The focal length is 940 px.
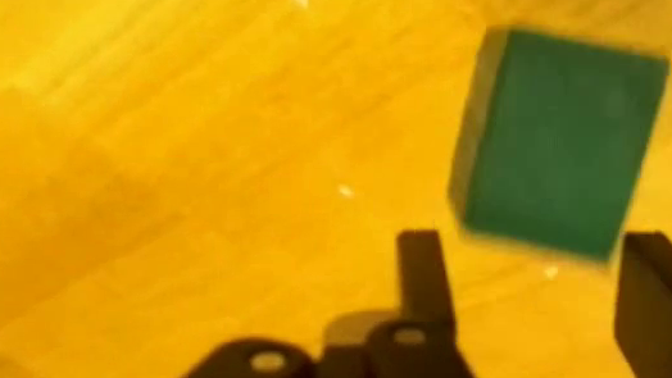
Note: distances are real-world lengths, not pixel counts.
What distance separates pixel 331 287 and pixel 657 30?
16.0 centimetres

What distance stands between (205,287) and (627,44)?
0.195 meters

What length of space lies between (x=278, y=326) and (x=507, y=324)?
0.309 ft

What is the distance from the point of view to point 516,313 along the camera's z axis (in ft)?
1.135

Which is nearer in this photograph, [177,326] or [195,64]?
[195,64]

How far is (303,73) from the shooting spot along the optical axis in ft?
0.960

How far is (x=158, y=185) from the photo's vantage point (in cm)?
34.3

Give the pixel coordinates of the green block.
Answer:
(562, 146)

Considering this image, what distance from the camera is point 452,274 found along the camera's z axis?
33.9 centimetres

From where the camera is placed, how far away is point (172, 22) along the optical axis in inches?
11.43

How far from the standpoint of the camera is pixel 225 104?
0.308m

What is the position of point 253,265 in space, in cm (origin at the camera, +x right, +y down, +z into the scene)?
(-3.1, 3.0, 36.2)

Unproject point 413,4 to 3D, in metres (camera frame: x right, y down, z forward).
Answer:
(0.022, -0.052, 0.266)

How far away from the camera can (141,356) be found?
1.387ft

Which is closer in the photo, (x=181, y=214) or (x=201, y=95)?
(x=201, y=95)

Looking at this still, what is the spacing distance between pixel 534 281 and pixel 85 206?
170 millimetres

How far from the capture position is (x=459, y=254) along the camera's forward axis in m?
0.331

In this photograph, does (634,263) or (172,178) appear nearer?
(634,263)
